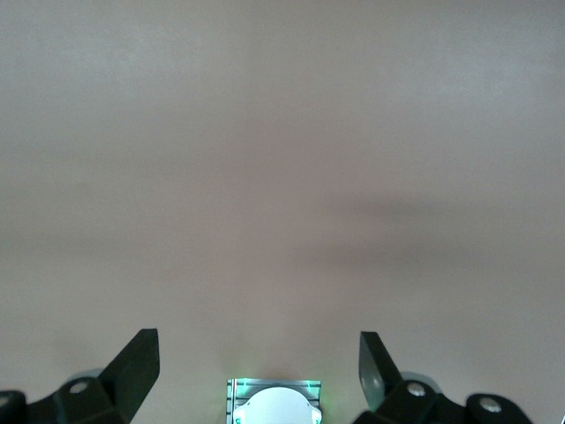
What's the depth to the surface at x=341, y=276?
around 641 millimeters
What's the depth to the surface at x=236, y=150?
around 563 millimeters
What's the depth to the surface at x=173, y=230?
around 598 millimeters
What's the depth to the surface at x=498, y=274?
around 656 millimeters
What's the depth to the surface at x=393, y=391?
around 105 millimeters
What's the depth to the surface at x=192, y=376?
around 695 millimeters
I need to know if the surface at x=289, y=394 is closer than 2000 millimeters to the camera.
yes
